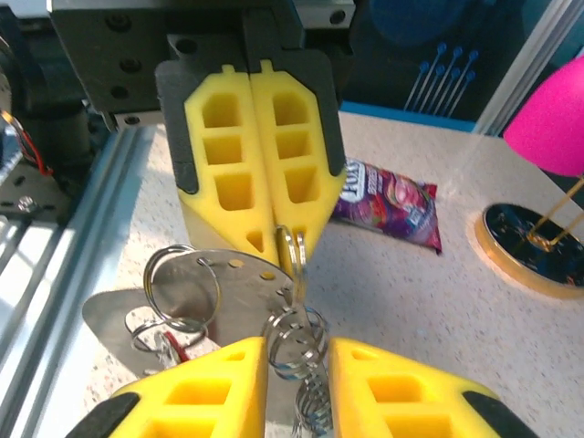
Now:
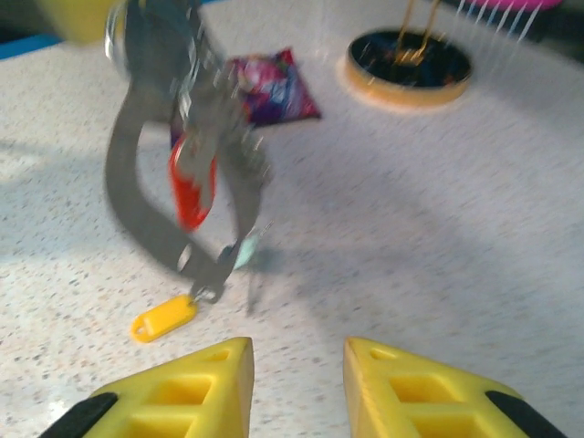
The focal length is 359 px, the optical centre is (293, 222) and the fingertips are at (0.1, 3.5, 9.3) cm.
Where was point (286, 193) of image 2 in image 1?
[387, 302]
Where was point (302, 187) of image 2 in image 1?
[402, 303]
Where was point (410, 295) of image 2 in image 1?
out of view
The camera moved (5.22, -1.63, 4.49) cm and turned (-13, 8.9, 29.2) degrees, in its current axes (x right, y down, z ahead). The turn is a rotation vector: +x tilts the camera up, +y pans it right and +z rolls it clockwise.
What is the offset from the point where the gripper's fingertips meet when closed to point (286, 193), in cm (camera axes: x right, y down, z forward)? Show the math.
Same point in image 1: (387, 302)
Lens distortion: small
Without the rotation = (387, 302) rotated by (13, -8.9, -29.2) degrees = (336, 182)
Disparity in x = 336 - 286 = 50 px
Pixels from centre = 336 - 293 = 43 px
Depth = (focal length * move right - pixels from centre * move ahead) / disparity = (359 * 5.22 - 43 * 4.49) / 50 = (1873.98 - 193.07) / 50 = 1680.91 / 50 = 33.6 cm
Right of the camera = (x - centre x) * depth / focal length = (286 - 293) * 33.6 / 359 = -0.7 cm
Down from the camera = (y - centre y) * depth / focal length = (193 - 222) * 33.6 / 359 = -2.7 cm
From the fingertips = (right, down, depth) - fingertips = (-0.7, -2.7, 33.6) - (0.1, 3.5, 9.3) = (-0.8, -6.2, 24.3) cm
Would the fingertips close on that exact spot? no
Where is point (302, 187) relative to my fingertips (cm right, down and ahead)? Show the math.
Same point in image 1: (402, 303)
Lens distortion: small
Without the rotation = (402, 303) rotated by (13, -8.9, -29.2) degrees = (349, 175)
Disparity in x = 349 - 302 = 47 px
Pixels from centre = 349 - 293 = 56 px
Depth = (focal length * move right - pixels from centre * move ahead) / disparity = (359 * 5.22 - 56 * 4.49) / 47 = (1873.98 - 251.44) / 47 = 1622.54 / 47 = 34.5 cm
Right of the camera = (x - centre x) * depth / focal length = (302 - 293) * 34.5 / 359 = 0.9 cm
Down from the camera = (y - centre y) * depth / focal length = (187 - 222) * 34.5 / 359 = -3.4 cm
From the fingertips = (right, down, depth) - fingertips = (0.9, -3.4, 34.5) - (0.1, 3.5, 9.3) = (0.8, -6.9, 25.2) cm
Would the fingertips close on that exact spot? no
